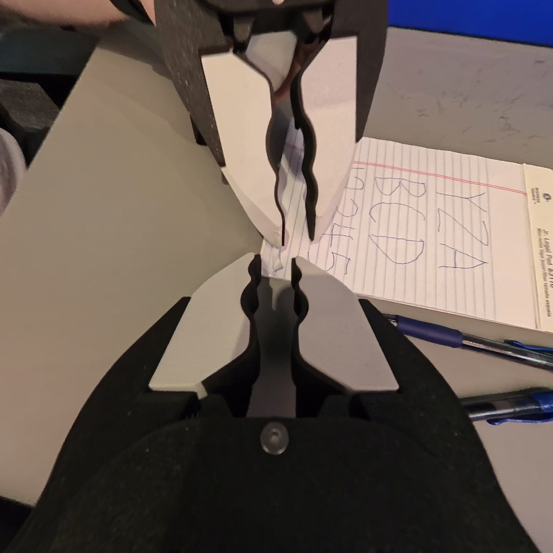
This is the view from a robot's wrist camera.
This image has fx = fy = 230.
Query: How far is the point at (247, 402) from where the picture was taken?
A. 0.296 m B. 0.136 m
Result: B
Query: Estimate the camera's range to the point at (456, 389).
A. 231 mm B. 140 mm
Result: B
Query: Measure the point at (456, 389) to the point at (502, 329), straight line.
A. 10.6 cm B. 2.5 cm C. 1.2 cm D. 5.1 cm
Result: D
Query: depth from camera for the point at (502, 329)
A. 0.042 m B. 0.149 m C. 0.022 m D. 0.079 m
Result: B
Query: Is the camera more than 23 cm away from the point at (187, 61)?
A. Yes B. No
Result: B
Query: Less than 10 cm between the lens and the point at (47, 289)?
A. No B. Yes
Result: A
